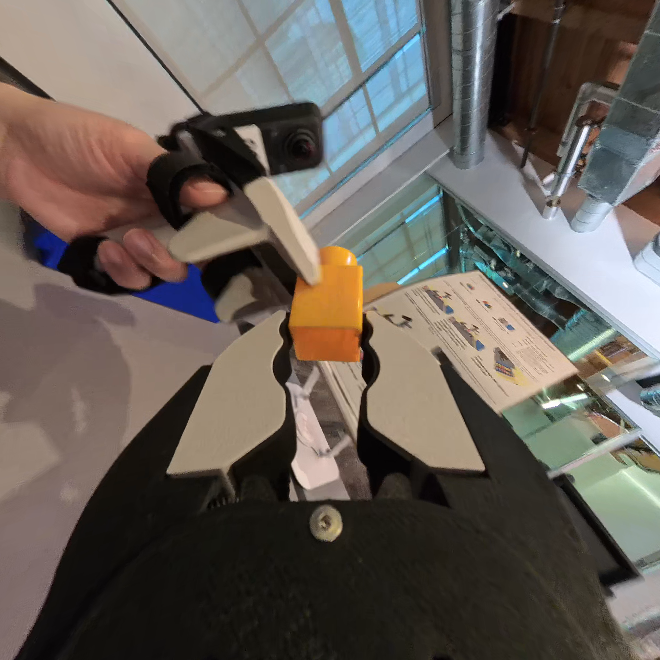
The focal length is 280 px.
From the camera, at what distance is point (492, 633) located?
0.039 meters

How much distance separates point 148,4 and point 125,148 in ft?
9.266

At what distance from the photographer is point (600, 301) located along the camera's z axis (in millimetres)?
2263

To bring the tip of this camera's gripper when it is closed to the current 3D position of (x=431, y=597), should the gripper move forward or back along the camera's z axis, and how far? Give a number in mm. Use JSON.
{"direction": "back", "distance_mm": 104}

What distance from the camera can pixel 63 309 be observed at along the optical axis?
0.306m

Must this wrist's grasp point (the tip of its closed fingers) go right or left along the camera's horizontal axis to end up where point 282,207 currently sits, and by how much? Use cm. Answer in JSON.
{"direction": "left", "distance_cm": 2.0}

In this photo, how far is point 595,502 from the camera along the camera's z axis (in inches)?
127.81

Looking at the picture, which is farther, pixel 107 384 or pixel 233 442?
pixel 107 384

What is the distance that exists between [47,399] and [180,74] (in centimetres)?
287.8

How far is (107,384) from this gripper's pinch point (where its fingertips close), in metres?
0.289

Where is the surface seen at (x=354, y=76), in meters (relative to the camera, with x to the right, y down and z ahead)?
(0.230, -2.407, 2.626)

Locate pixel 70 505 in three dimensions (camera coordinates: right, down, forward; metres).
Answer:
(-0.203, 0.137, 0.216)

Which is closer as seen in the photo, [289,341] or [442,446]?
[442,446]

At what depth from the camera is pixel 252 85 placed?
2.353 meters

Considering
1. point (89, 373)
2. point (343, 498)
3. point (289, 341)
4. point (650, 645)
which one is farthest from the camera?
point (650, 645)

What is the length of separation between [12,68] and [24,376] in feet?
9.196

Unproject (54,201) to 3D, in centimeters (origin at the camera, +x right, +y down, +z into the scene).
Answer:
(-15.6, -7.3, 15.6)

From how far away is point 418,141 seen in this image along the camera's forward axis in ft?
11.030

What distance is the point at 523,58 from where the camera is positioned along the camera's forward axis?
260.5 centimetres

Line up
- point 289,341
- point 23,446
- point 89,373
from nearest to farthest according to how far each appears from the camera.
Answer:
point 289,341
point 23,446
point 89,373

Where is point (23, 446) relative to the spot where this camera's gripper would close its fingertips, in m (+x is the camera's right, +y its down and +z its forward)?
(-0.235, 0.096, 0.069)

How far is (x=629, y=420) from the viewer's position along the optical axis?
289.8cm

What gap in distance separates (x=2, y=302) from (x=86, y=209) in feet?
0.651

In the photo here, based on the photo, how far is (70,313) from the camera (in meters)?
0.309

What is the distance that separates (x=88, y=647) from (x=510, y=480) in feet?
0.251

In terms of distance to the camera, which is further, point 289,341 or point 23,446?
point 23,446

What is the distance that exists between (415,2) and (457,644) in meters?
3.771
